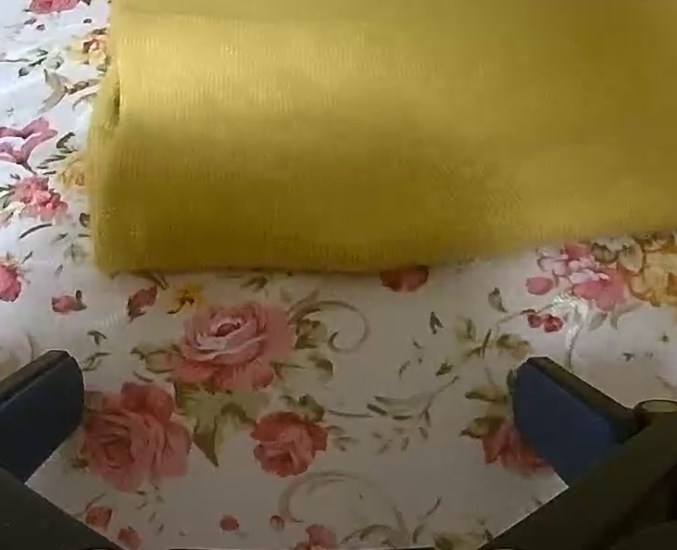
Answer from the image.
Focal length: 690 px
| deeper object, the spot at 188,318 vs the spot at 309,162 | The spot at 309,162 |
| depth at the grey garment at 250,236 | Not in frame |
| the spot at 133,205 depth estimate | 163 mm |
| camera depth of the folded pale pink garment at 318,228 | Can't see any folded pale pink garment |
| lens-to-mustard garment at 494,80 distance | 216 mm |
